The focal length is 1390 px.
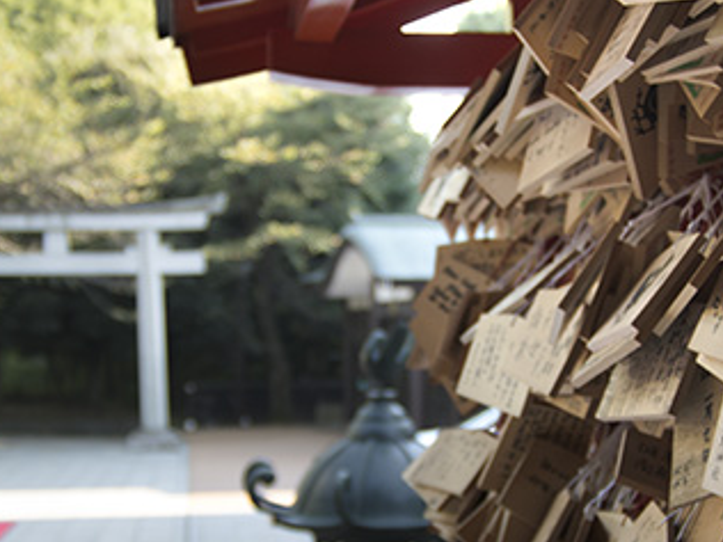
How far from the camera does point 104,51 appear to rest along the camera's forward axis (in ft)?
64.9

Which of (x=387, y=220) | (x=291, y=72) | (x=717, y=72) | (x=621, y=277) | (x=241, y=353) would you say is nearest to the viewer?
(x=717, y=72)

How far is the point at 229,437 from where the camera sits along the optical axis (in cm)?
2112

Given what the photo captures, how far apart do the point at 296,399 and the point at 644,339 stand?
22459 mm

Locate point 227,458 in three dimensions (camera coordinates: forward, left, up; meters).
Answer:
(18.02, 1.74, -2.44)

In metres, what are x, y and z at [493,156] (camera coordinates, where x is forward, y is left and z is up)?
(1.61, -0.15, 0.13)

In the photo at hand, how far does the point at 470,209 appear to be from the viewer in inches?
75.2

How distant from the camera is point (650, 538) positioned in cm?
114

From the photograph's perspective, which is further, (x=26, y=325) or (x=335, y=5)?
(x=26, y=325)

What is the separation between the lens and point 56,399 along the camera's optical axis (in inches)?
1021

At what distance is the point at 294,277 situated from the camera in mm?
22803

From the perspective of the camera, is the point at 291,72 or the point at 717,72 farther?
the point at 291,72

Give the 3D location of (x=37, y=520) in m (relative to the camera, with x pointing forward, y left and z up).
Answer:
(12.07, 2.82, -2.17)

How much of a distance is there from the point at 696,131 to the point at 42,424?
925 inches

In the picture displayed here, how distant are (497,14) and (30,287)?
8.92 m

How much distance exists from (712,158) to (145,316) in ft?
58.3

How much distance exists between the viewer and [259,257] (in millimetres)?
22409

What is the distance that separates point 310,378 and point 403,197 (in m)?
3.81

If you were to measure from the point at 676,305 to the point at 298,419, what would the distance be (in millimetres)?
22640

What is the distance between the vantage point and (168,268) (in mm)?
18910

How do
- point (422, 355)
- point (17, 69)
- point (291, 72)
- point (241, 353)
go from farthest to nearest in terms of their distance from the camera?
point (241, 353) → point (17, 69) → point (291, 72) → point (422, 355)

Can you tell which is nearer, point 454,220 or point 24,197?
point 454,220

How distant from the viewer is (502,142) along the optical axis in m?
1.56
